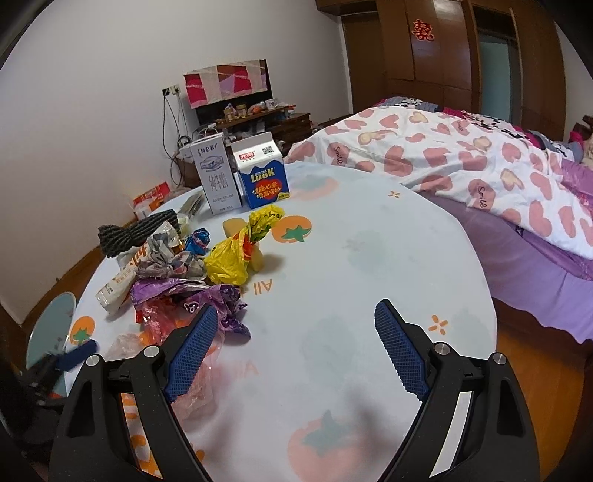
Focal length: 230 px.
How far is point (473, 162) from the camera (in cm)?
54.9
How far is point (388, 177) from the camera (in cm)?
71.0
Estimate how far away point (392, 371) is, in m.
0.143
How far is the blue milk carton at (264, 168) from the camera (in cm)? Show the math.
Physical size ≈ 7.2 cm
Edges: (239, 176), (283, 163)
Apparent size = √((283 - 239)² + (176 - 163)²) = 46 px
Distance from the camera = focal length · physical size / apparent size = 230 · 7.2 / 46 = 36.0 cm
